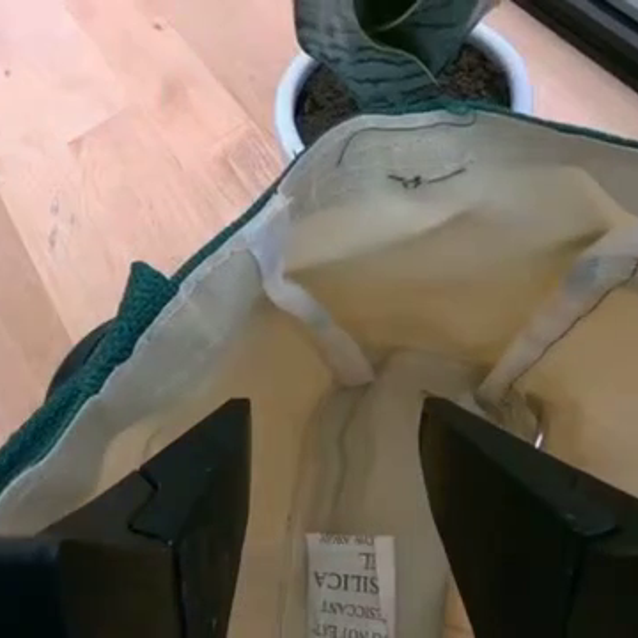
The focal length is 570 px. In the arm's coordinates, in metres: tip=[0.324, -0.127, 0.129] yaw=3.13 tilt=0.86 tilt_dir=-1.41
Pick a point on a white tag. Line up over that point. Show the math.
White tag: at (350, 585)
Going straight down, the gripper lands at: (370, 521)
Error right in the picture ≈ -0.009 m
Error up in the picture ≈ -0.023 m
Picture right, in the arm's axes = (cos(yaw), sin(yaw)) = (cos(3.13), sin(3.13)) = (-1.000, 0.012)
Picture up, in the arm's axes = (-sin(yaw), cos(yaw)) = (-0.012, -1.000)
Move = error right × picture right + error up × picture up = -0.009 × (-1.000, 0.012) + (-0.023) × (-0.012, -1.000) = (0.009, 0.023) m
New position = tip + move = (0.324, -0.127) + (0.009, 0.023) = (0.333, -0.104) m
Distance to move = √(0.009² + 0.023²) = 0.025 m
Lined up before the move (within 0.02 m)? 0.025 ≥ 0.02, so no
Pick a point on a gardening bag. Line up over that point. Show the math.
Gardening bag: at (452, 266)
Going straight down, the gripper lands at: (370, 521)
Error right in the picture ≈ 0.029 m
Error up in the picture ≈ 0.045 m
Picture right, in the arm's axes = (cos(yaw), sin(yaw)) = (cos(3.13), sin(3.13)) = (-1.000, 0.012)
Picture up, in the arm's axes = (-sin(yaw), cos(yaw)) = (-0.012, -1.000)
Move = error right × picture right + error up × picture up = 0.029 × (-1.000, 0.012) + 0.045 × (-0.012, -1.000) = (-0.030, -0.045) m
New position = tip + move = (0.324, -0.127) + (-0.030, -0.045) = (0.294, -0.172) m
Distance to move = √((-0.030)² + (-0.045)²) = 0.054 m
Lined up before the move (within 0.02 m)? 0.054 ≥ 0.02, so no
